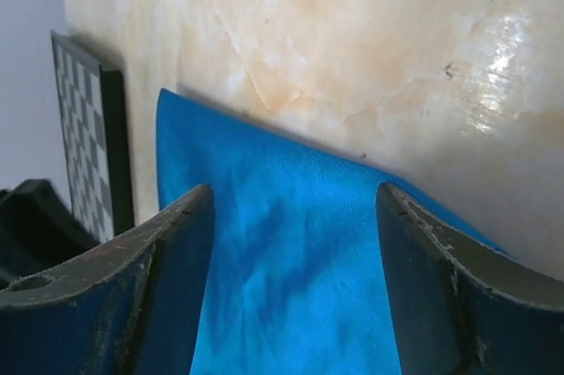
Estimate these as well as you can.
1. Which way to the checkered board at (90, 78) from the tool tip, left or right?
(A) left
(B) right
A
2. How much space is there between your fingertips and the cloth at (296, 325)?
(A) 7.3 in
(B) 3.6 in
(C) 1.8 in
B
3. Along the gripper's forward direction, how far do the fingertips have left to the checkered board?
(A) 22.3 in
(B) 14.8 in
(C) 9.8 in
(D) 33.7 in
C
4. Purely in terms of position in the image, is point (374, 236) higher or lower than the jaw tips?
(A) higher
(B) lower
B
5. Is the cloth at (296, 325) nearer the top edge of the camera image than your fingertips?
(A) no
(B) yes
A
